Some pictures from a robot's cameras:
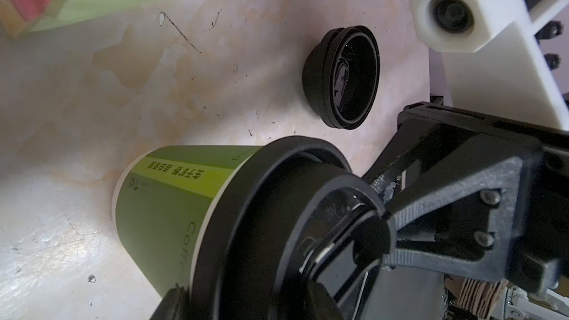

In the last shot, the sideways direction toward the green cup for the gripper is left.
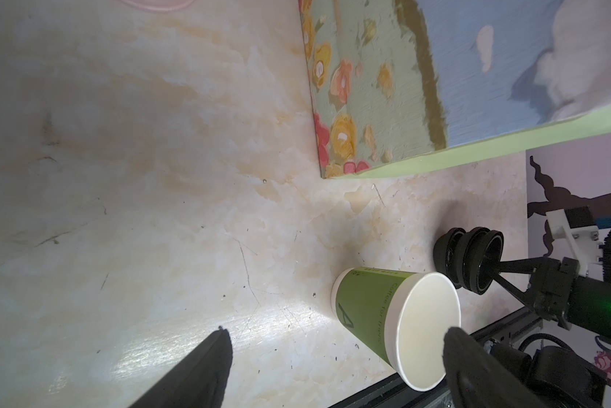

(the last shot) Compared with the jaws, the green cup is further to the right in the image.
